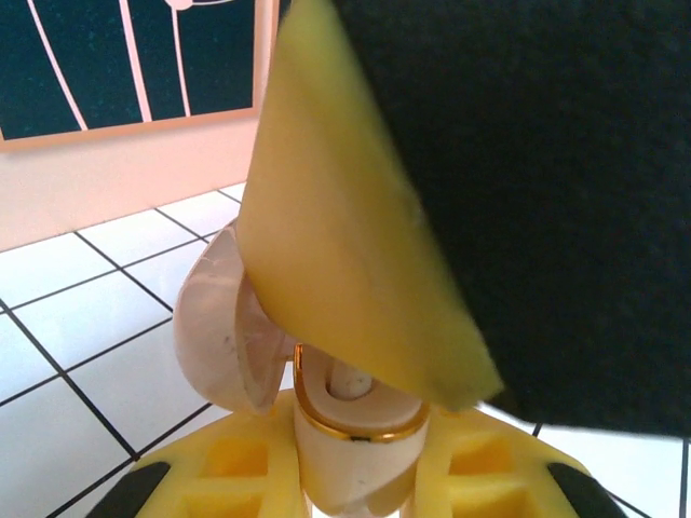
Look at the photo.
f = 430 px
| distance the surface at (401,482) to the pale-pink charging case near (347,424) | 1.5 centimetres |
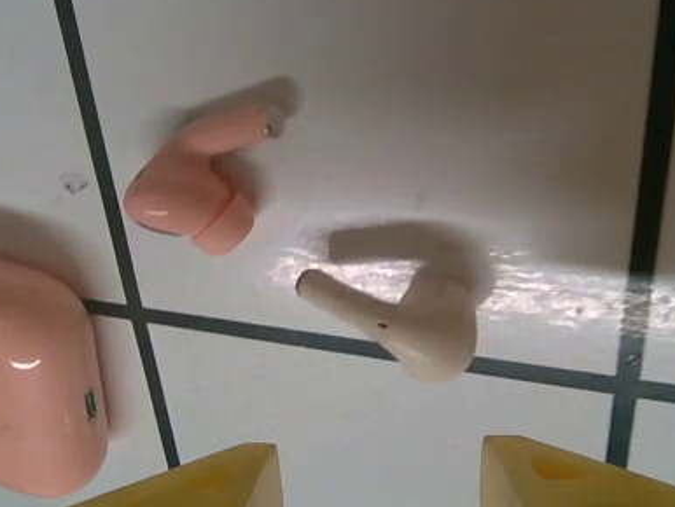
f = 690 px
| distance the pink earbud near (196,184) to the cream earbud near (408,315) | 4.2 centimetres |
